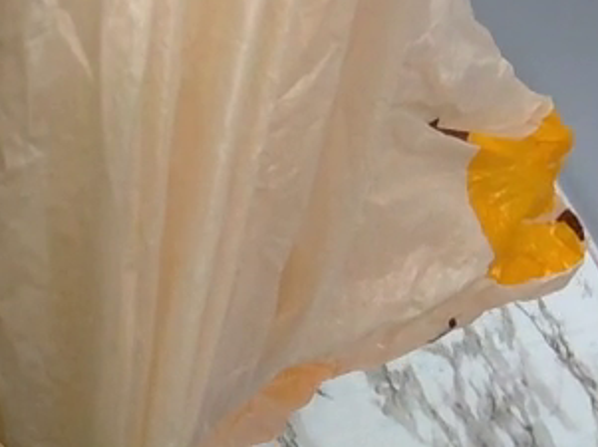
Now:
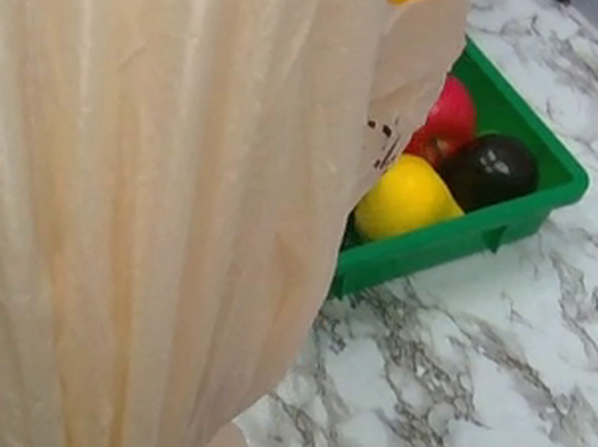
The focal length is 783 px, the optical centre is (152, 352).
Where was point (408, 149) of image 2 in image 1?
hidden
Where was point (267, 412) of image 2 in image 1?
hidden
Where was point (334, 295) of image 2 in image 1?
hidden
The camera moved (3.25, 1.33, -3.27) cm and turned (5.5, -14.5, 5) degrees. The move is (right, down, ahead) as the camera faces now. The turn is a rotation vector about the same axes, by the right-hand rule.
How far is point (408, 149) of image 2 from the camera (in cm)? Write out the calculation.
Match in image 1: hidden, so can't triangulate
Depth ≈ 58.1 cm
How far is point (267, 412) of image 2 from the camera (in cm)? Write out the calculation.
Match in image 1: hidden, so can't triangulate
Depth ≈ 52.9 cm
